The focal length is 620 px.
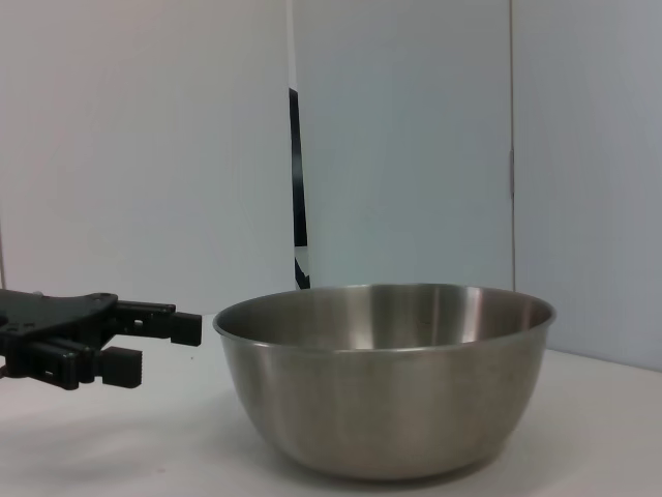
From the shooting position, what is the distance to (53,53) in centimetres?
76.3

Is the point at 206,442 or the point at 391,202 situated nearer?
the point at 206,442

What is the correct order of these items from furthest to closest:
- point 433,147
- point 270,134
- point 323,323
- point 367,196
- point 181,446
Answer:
point 270,134
point 367,196
point 433,147
point 323,323
point 181,446

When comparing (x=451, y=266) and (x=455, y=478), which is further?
(x=451, y=266)

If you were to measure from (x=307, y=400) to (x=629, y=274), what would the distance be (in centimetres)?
37.2

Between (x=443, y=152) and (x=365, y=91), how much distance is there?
15.9cm

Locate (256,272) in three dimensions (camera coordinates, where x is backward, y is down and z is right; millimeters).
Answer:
(-965, 35, -127)

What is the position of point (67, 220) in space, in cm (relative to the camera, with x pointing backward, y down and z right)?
(-79.7, -3.8, -34.1)

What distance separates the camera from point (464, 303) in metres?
0.484

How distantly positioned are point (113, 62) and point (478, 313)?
58.7 cm

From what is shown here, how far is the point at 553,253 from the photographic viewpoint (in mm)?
637

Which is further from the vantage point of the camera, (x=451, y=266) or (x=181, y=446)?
(x=451, y=266)

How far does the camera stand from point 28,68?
74.9cm

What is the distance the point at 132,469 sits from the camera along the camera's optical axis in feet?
1.353

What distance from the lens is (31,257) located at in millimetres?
779

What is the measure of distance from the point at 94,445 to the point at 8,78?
49.1 cm

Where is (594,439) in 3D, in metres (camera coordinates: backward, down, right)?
(-0.434, 0.130, 0.176)

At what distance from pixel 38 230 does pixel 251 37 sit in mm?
397

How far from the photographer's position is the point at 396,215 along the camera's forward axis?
81.3 cm

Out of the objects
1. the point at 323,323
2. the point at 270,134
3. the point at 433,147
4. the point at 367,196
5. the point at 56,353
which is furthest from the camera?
the point at 270,134

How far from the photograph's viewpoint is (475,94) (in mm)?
689

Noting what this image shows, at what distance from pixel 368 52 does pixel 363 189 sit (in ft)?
0.588

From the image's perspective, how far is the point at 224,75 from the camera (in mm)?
894
